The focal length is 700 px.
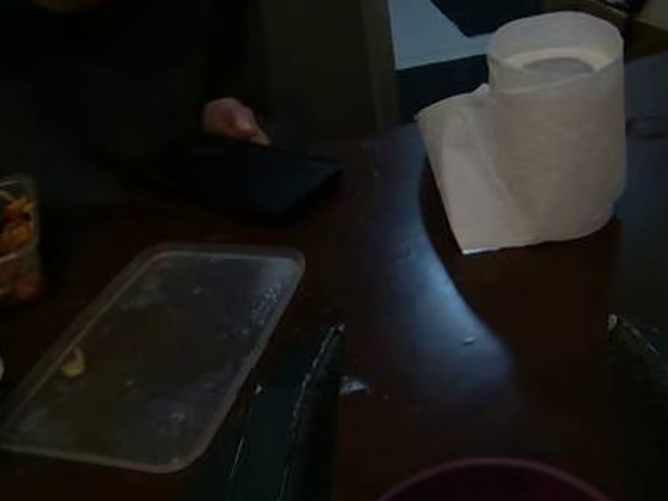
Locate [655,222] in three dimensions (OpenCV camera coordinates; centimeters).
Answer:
(20.1, -1.8, 41.3)

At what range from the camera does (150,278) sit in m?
0.45

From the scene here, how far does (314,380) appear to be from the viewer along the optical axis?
0.09m

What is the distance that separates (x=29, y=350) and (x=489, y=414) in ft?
0.86

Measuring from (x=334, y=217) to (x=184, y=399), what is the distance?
17.3 centimetres

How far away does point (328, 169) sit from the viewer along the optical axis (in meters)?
0.51

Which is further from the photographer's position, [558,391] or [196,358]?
[196,358]

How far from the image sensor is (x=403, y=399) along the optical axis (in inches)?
13.04

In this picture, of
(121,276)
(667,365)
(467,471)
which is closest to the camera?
(667,365)

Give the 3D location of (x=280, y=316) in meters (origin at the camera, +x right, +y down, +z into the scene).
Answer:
(-0.029, 0.037, 0.398)

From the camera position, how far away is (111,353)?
0.40 meters

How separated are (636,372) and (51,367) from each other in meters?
0.36

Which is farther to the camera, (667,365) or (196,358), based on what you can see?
(196,358)

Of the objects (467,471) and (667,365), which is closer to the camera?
(667,365)

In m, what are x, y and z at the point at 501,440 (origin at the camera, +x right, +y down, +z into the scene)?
(0.075, 0.085, 0.300)

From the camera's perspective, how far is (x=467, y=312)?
0.38 metres

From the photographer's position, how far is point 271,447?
77mm

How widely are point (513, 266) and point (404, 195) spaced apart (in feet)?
0.37

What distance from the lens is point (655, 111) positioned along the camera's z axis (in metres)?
0.53

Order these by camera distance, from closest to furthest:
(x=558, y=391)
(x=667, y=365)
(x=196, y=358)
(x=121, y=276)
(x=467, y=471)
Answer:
(x=667, y=365) → (x=467, y=471) → (x=558, y=391) → (x=196, y=358) → (x=121, y=276)

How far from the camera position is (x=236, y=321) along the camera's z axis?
400 millimetres

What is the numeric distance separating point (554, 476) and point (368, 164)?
355 mm

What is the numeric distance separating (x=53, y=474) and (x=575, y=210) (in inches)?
12.06
